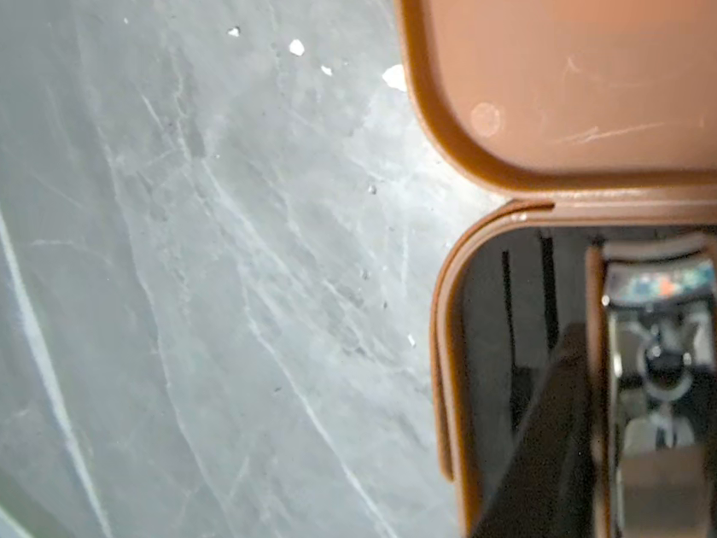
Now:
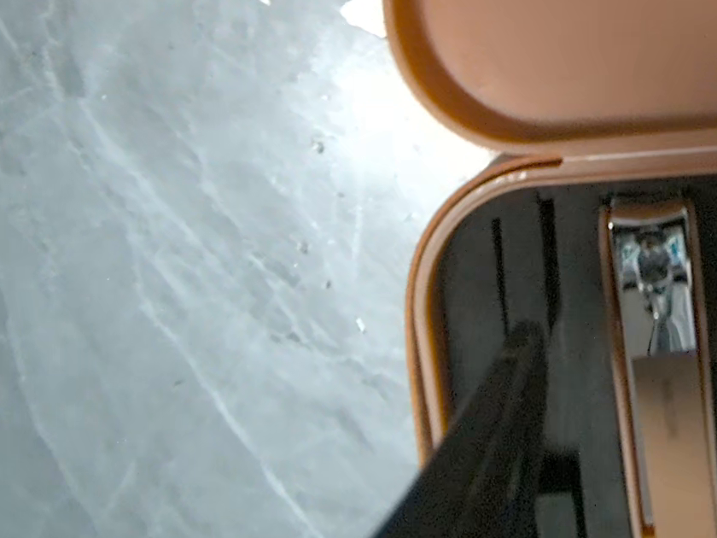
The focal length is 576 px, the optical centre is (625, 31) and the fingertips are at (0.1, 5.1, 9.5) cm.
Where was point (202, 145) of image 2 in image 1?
[287, 191]
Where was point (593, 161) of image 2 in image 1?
[579, 208]
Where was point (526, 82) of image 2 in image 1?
[523, 127]
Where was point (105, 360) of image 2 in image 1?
[225, 370]
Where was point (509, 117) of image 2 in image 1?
[511, 157]
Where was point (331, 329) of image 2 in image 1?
[389, 344]
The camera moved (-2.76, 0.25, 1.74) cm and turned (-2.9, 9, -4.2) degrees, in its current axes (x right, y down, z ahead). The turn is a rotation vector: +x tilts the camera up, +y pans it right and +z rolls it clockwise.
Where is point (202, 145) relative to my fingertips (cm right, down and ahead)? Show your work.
In image 1: (287, 191)
Lens distortion: small
Without the rotation = (287, 191) rotated by (2.9, -9, 4.2) degrees = (146, 146)
Shift in x = 146 − 202 = -56 px
Pixels from centre = 146 − 625 = -479 px
Depth = (focal length × move right − pixels from centre × move ahead) ÷ shift = (576 × (-2.76) − (-479) × 1.74) ÷ (-56) = (-1589.76 − (-833.46)) ÷ (-56) = -756.3 ÷ (-56) = 13.5 cm
Right of the camera ≈ -10.0 cm
Down from the camera ≈ 2.5 cm
Offset = (right, down, depth) − fingertips = (-10.0, 2.5, 13.5) − (0.1, 5.1, 9.5) = (-10.1, -2.6, 4.0) cm
Would closing now pinch that exact spot? no
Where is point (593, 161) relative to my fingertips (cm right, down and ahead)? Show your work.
In image 1: (579, 208)
Lens distortion: small
Without the rotation = (579, 208) rotated by (2.9, -9, 4.2) degrees = (475, 174)
Shift in x = 475 − 593 = -118 px
Pixels from centre = 475 − 625 = -150 px
Depth = (focal length × move right − pixels from centre × move ahead) ÷ shift = (576 × (-2.76) − (-150) × 1.74) ÷ (-118) = (-1589.76 − (-261)) ÷ (-118) = -1328.76 ÷ (-118) = 11.3 cm
Right of the camera ≈ -0.6 cm
Down from the camera ≈ 2.4 cm
Offset = (right, down, depth) − fingertips = (-0.6, 2.4, 11.3) − (0.1, 5.1, 9.5) = (-0.7, -2.7, 1.8) cm
Would closing now pinch that exact spot? no
